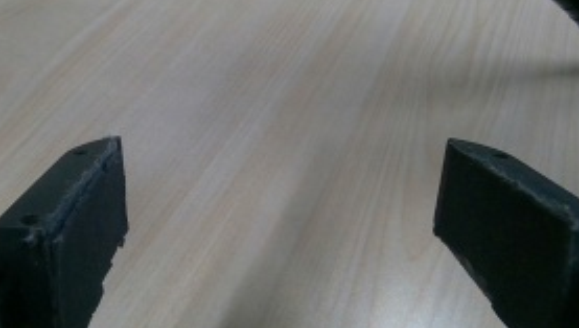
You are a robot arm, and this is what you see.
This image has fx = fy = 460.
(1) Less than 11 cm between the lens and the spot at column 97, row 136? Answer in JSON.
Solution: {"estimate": false}
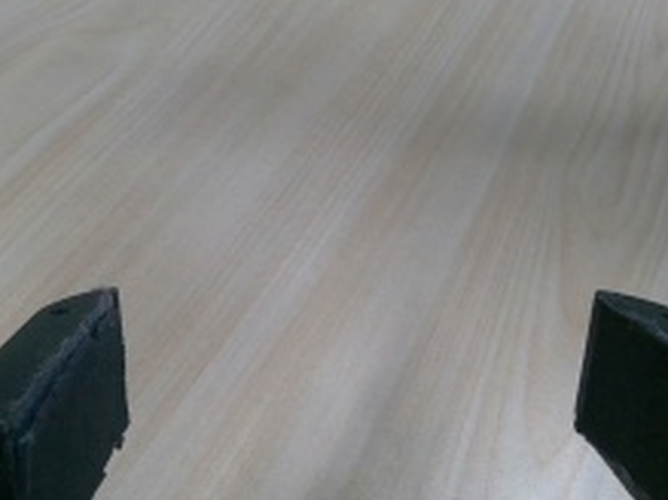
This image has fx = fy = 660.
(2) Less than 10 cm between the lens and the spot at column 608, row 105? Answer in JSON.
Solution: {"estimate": false}
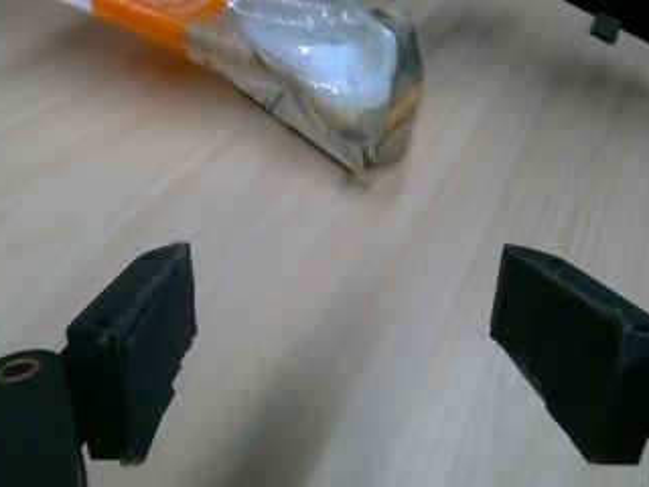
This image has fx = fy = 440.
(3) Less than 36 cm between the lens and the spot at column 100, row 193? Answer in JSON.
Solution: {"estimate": true}
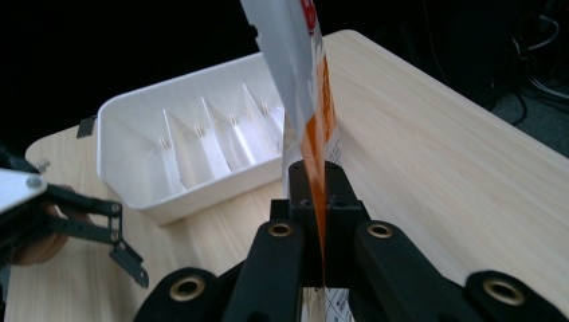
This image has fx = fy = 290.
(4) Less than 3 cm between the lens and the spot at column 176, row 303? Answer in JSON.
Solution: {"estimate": false}
